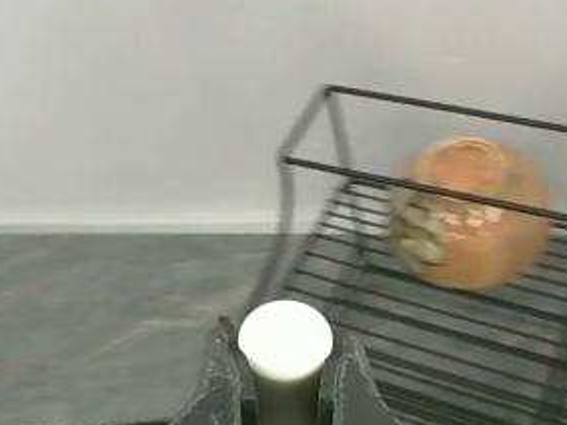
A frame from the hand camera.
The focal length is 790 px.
x, y, z in inches of the brown jar relative to the camera (x right, y down, z forward)? [4.6, 0.1, 22.3]
